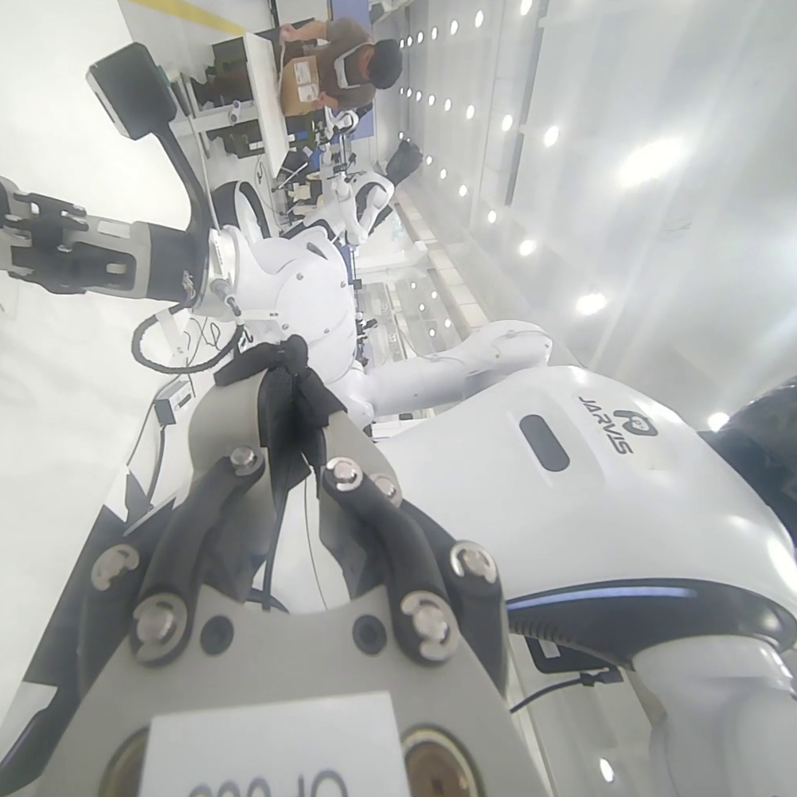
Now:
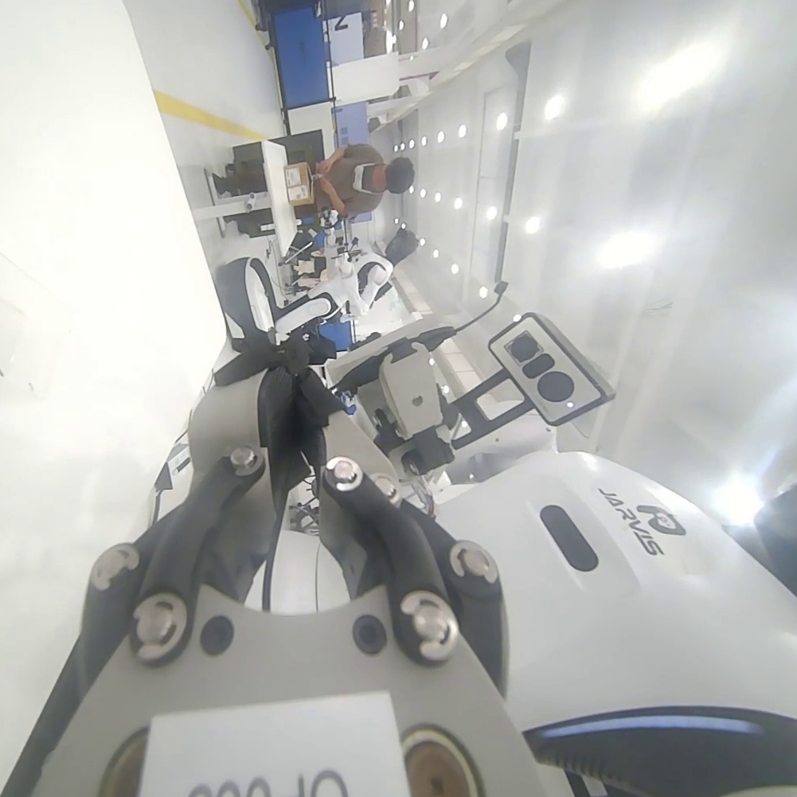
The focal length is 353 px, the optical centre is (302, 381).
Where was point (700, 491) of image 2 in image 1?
[695, 414]
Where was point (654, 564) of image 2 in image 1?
[622, 462]
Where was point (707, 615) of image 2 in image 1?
[665, 504]
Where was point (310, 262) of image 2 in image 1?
[305, 186]
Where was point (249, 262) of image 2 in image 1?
[238, 187]
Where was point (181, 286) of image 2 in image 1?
[158, 205]
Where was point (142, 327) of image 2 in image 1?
hidden
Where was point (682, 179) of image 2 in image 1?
[725, 73]
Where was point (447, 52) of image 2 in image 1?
out of view
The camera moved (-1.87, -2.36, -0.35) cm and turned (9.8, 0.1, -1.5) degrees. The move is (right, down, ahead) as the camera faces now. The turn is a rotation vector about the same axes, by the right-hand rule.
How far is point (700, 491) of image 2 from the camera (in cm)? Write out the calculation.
Match in image 1: (695, 414)
Lens distortion: small
Corrected for the turn = (695, 414) rotated by (-9.8, -0.1, 1.5) degrees = (705, 487)
Disparity in x = 705 - 700 = 5 px, too small to triangulate
Depth: about 302.6 cm
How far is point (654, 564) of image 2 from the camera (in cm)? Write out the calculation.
Match in image 1: (622, 462)
Lens distortion: small
Corrected for the turn = (622, 462) rotated by (-9.8, -0.1, 1.5) degrees = (636, 538)
Disparity in y = 538 - 564 = -26 px
Pixels from centre = 538 - 381 = 157 px
Depth = (focal length * move down - pixels from centre * move ahead) / disparity = (353 * (-2.36) - 157 * (-0.35)) / (-26) = (-833.08 - (-54.95)) / (-26) = -778.13 / (-26) = 29.9 cm
